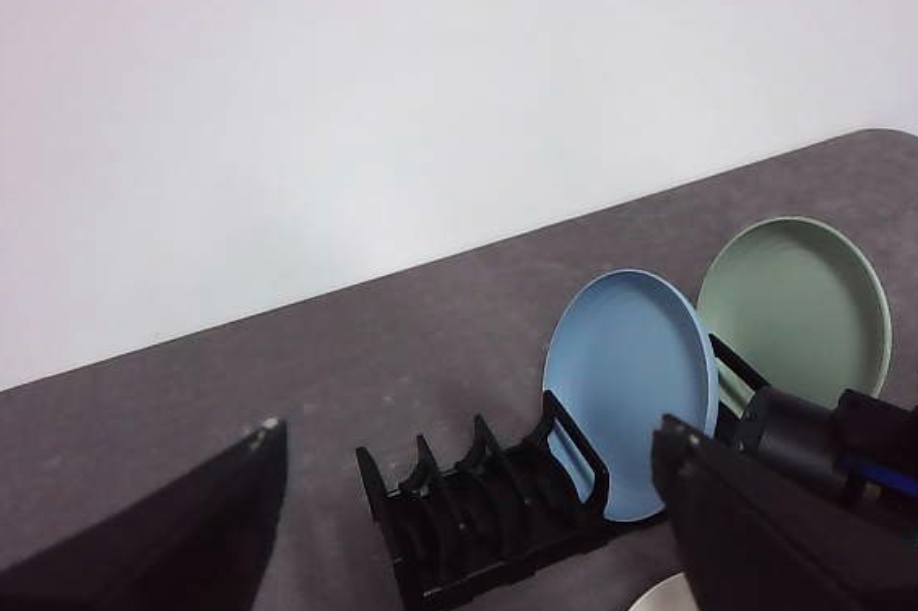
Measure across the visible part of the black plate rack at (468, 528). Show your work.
Real size ≈ 12.2 cm
Edge pixels: (473, 438), (531, 574)
Size in the image = √((531 - 473)² + (574 - 438)²) = 148 px
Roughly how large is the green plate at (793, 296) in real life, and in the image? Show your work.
Real size ≈ 17.8 cm
Edge pixels: (730, 243), (884, 375)
Size in the image = √((884 - 730)² + (375 - 243)²) = 203 px
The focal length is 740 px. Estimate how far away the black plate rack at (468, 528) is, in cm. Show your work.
Distance from the camera = focal length · real size / size in the image = 740 · 12.2 / 148 = 61.0 cm
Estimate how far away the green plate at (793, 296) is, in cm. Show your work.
Distance from the camera = focal length · real size / size in the image = 740 · 17.8 / 203 = 64.9 cm
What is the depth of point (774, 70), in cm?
101.9
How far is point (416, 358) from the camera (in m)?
0.810
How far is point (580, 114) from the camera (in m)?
0.947
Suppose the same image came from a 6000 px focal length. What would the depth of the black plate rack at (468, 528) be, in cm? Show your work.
Distance from the camera = focal length · real size / size in the image = 6000 · 12.2 / 148 = 494.6 cm
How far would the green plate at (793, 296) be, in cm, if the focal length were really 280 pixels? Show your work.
Distance from the camera = focal length · real size / size in the image = 280 · 17.8 / 203 = 24.6 cm
